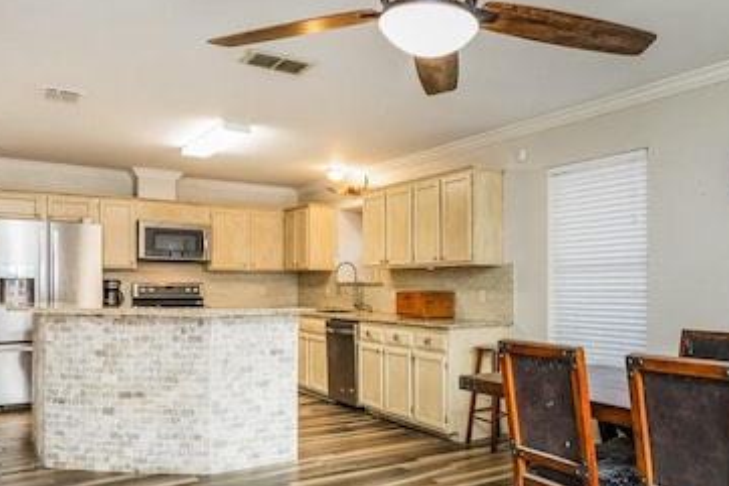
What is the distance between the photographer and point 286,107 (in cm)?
490

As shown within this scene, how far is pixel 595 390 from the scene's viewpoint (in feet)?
8.40

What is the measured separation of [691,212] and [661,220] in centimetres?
22

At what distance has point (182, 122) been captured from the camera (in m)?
5.41

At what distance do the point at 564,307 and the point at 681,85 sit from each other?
1759 millimetres

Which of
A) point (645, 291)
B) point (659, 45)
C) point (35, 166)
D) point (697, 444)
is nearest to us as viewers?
point (697, 444)

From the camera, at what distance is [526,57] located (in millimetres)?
3653

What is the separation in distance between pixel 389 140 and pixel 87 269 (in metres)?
3.30

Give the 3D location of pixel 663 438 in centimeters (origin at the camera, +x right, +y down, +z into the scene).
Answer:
(95, 62, 188)

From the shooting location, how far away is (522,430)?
8.19 ft

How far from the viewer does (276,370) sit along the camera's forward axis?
4.47m

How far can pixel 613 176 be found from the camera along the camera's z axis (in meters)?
4.33

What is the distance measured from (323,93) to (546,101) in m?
1.55

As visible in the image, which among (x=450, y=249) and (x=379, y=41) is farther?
(x=450, y=249)

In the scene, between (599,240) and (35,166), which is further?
(35,166)

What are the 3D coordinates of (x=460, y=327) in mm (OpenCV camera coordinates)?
(755, 661, 4905)

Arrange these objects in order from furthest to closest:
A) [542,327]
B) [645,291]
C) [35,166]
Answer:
[35,166] > [542,327] > [645,291]

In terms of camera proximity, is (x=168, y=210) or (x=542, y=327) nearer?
(x=542, y=327)

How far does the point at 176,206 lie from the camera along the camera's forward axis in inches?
300

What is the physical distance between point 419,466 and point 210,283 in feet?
15.0

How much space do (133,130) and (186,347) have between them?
2218 millimetres

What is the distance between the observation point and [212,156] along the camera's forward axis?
21.9 ft

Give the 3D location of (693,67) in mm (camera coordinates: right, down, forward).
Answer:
(1959, -1048, 3622)
